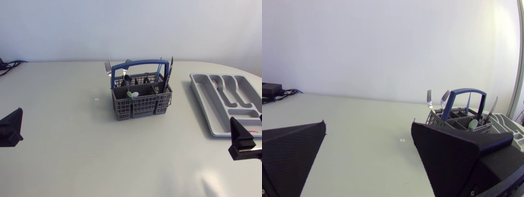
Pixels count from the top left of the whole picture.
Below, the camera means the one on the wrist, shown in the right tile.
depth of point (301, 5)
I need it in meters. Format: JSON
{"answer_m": 0.525}

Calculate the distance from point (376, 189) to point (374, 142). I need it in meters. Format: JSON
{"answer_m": 0.183}

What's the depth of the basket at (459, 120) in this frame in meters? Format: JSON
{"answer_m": 0.403}

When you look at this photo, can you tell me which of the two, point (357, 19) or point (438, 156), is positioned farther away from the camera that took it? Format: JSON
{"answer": "point (357, 19)"}

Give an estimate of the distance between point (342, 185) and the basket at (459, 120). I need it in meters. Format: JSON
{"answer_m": 0.378}

